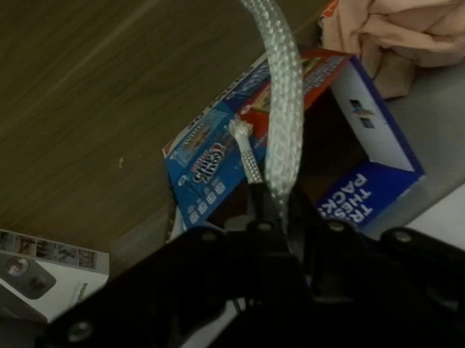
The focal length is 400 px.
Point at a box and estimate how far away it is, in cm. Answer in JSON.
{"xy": [11, 274], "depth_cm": 57.4}
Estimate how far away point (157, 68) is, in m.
0.562
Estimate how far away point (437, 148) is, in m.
0.523
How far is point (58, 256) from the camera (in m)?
0.604
